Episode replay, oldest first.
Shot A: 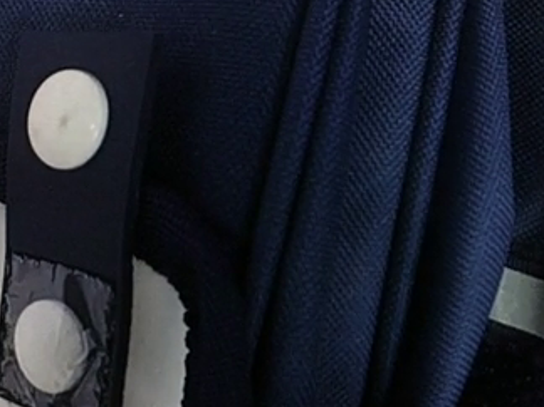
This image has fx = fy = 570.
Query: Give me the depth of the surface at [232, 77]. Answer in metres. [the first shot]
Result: 0.112
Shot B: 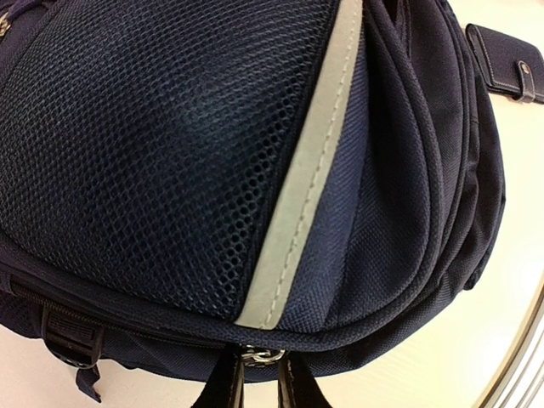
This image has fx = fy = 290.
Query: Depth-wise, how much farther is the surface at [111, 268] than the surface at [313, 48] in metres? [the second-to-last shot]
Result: 0.021
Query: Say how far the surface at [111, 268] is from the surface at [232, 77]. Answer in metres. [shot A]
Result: 0.047
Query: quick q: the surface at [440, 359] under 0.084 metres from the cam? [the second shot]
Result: no
